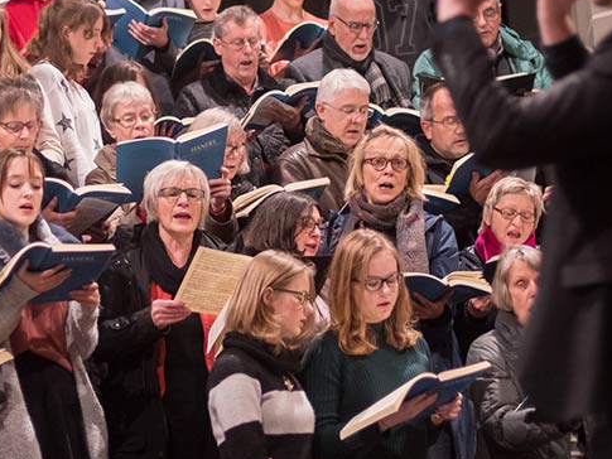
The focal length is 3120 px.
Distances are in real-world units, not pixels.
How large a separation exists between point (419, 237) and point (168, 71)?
2643mm

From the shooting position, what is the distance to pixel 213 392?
29.0 feet

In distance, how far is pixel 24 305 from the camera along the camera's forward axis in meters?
8.82

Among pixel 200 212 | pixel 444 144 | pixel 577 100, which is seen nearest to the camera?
pixel 577 100

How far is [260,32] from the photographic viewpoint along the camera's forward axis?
13118 mm

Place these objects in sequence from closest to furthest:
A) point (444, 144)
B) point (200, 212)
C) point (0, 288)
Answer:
point (0, 288)
point (200, 212)
point (444, 144)

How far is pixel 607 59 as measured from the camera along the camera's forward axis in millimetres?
4619

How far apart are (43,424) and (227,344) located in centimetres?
62

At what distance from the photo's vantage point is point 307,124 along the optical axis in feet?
40.6

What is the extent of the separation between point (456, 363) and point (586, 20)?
160 inches

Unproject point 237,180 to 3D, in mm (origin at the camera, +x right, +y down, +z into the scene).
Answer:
(-258, -184, 11838)

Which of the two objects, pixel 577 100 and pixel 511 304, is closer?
pixel 577 100

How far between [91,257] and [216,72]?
4.69 m

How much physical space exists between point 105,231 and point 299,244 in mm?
649

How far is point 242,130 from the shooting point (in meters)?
11.8

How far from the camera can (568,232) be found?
4.66 m

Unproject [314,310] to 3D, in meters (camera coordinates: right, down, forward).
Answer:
(0.03, 0.25, 9.56)

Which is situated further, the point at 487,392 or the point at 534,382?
the point at 487,392

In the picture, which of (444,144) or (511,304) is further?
(444,144)

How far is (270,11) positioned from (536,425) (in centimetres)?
569

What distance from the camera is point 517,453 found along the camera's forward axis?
1008 centimetres

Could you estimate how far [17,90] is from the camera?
10.3 meters

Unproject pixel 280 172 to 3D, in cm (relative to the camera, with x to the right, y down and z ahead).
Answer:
(-10, -22, 1210)
